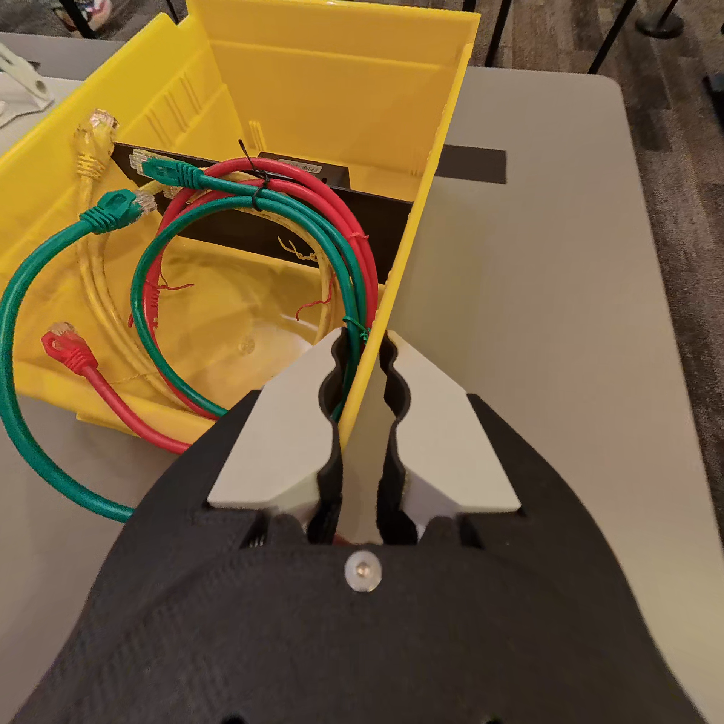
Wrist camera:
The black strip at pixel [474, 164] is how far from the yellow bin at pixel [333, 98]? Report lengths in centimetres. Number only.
14.0
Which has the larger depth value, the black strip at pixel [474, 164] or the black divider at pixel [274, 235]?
black strip
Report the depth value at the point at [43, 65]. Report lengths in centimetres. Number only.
38.3
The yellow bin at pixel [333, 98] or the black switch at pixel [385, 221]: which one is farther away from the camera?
yellow bin
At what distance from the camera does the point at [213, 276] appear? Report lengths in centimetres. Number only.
24.3
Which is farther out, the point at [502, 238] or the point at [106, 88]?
point at [502, 238]
